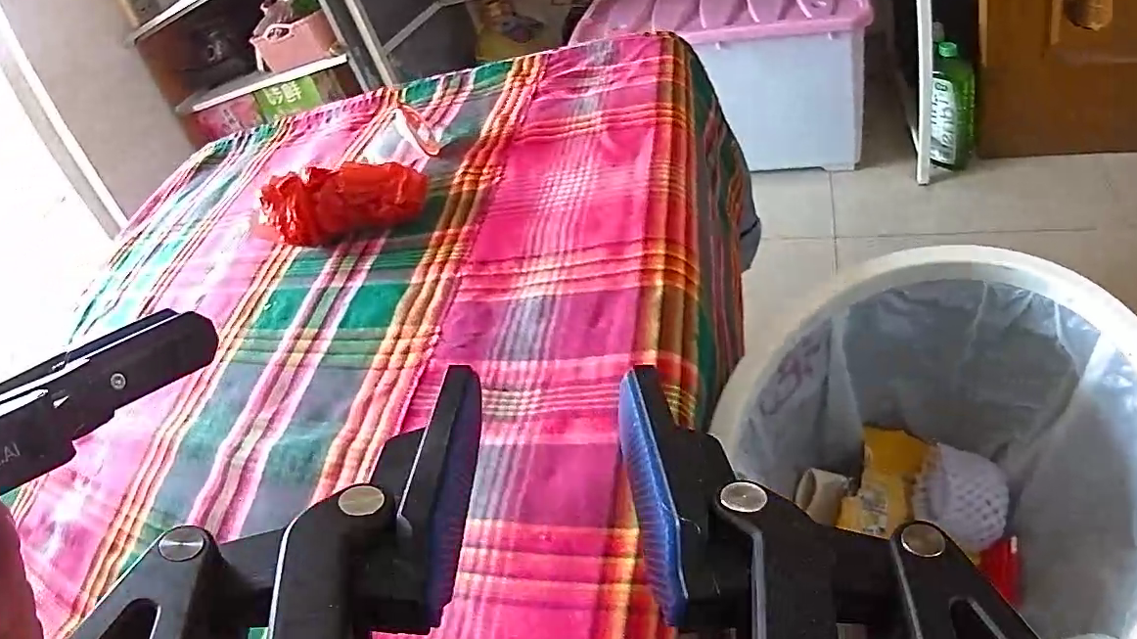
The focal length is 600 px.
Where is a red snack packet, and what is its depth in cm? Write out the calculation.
Position in the image: (312, 207)
Edges: (335, 169), (352, 231)
Size in the image = sqrt((352 - 335)^2 + (231 - 169)^2) = 64 px
True size: about 4.1 cm
Distance from the camera = focal length * true size / size in the image = 600 * 4.1 / 64 = 38.4 cm
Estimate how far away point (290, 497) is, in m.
0.231
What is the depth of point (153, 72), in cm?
133.0
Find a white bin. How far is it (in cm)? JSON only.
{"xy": [997, 353], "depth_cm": 26.7}
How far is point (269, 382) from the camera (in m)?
0.297
